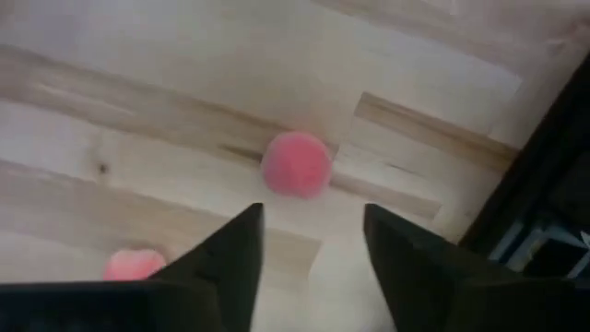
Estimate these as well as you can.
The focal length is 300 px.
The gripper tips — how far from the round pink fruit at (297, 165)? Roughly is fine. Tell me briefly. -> Something like 1 inch.
